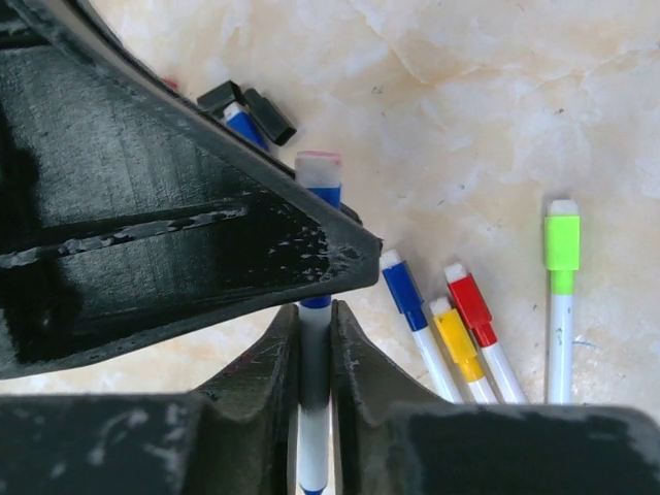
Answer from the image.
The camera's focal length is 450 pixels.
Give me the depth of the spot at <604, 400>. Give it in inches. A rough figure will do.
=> I'd estimate 8 inches.
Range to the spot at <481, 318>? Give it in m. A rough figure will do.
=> I'd say 0.20 meters.
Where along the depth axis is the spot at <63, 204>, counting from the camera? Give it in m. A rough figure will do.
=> I'd estimate 0.09 meters.
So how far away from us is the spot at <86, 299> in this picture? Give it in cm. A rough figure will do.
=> Around 9 centimeters.
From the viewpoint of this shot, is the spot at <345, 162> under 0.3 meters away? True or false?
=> true
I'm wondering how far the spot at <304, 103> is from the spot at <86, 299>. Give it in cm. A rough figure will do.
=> Estimated: 18 centimeters.
